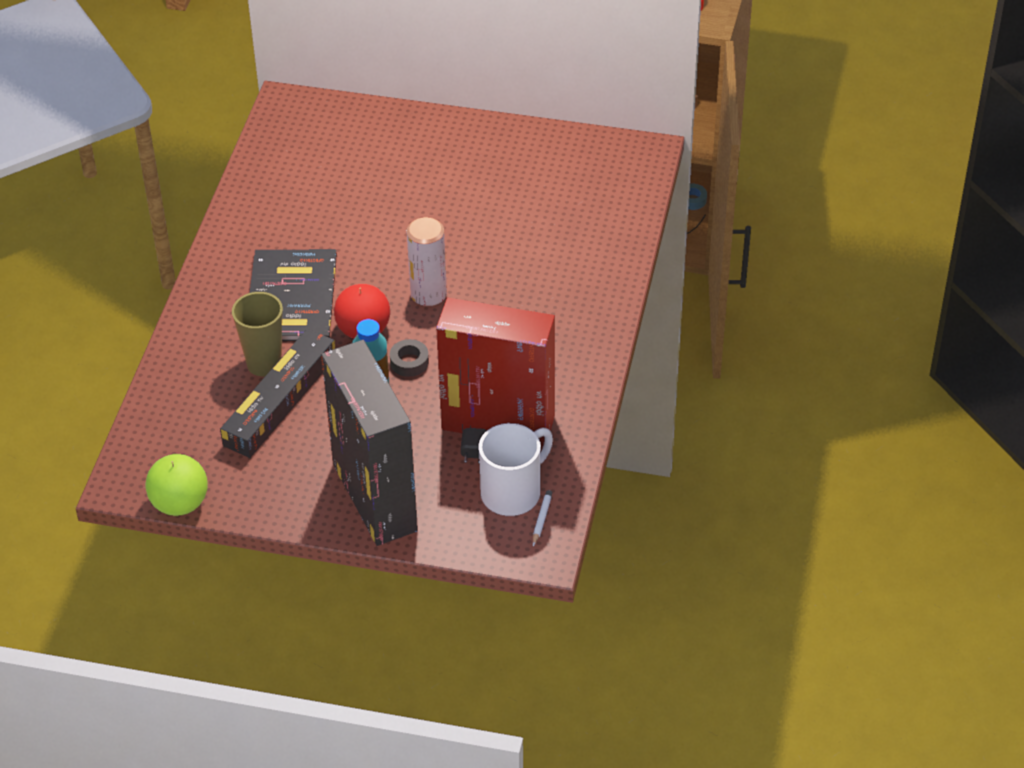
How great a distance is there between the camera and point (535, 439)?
3.04 meters

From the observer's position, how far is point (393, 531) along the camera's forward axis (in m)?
3.03

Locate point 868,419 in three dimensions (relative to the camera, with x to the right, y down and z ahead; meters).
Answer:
(0.663, 0.066, 4.272)

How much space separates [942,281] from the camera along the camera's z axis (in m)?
4.51

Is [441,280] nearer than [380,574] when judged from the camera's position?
Yes

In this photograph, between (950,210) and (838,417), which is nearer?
(838,417)

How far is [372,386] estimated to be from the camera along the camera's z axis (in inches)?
115.36

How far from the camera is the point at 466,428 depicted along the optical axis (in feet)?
10.30

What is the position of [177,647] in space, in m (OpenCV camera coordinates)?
(-0.573, 0.452, 3.938)

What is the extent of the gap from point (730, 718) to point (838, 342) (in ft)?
2.95

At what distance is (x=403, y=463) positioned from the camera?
9.647 ft

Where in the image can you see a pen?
(542, 516)

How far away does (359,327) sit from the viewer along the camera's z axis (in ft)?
10.35

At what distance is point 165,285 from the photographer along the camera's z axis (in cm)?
451.5

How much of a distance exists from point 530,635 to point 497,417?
0.91m

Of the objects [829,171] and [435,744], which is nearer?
[435,744]

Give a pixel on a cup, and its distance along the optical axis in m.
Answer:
[259,330], 3.162 m

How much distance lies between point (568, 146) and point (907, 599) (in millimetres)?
1045

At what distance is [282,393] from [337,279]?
10.58 inches
